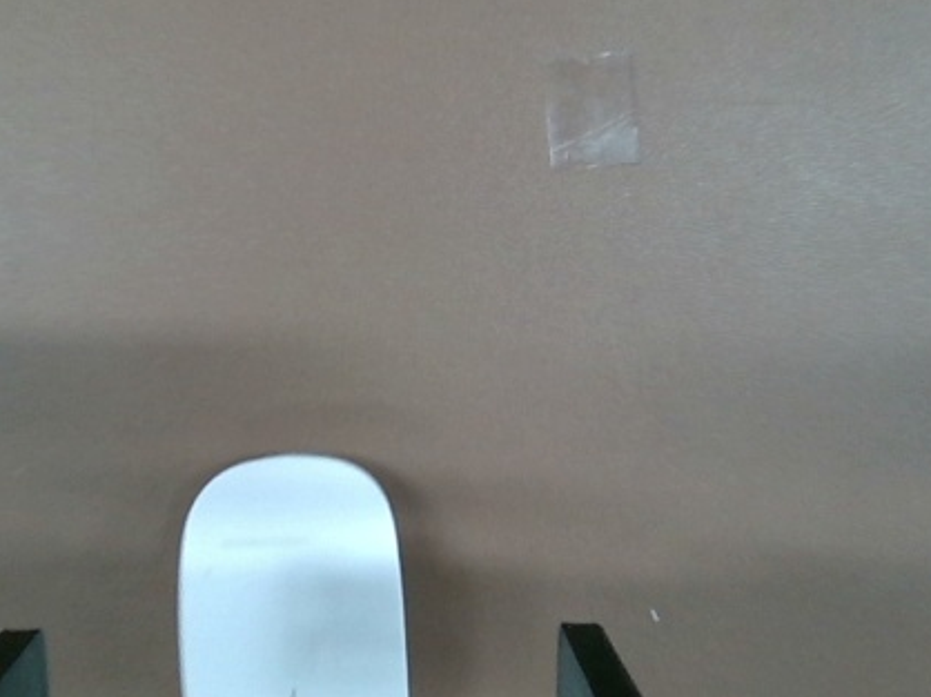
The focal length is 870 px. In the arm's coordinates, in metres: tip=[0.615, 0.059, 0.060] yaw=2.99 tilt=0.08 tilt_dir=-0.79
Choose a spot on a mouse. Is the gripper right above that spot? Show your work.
Mouse: pixel (297, 631)
Spot straight below the gripper: (335, 552)
Error right in the picture ≈ -0.010 m
Error up in the picture ≈ -0.020 m
Picture right, in the arm's axes = (cos(yaw), sin(yaw)) = (cos(2.99), sin(2.99)) = (-0.989, 0.151)
Picture up, in the arm's axes = (-sin(yaw), cos(yaw)) = (-0.151, -0.989)
Move = error right · picture right + error up · picture up = -0.010 · (-0.989, 0.151) + (-0.020) · (-0.151, -0.989) = (0.013, 0.018) m
New position = tip + move = (0.615, 0.059) + (0.013, 0.018) = (0.628, 0.077) m
Distance to move = √(0.013² + 0.018²) = 0.022 m
Lined up (within 0.02 m)? 0.022 ≥ 0.02, so no
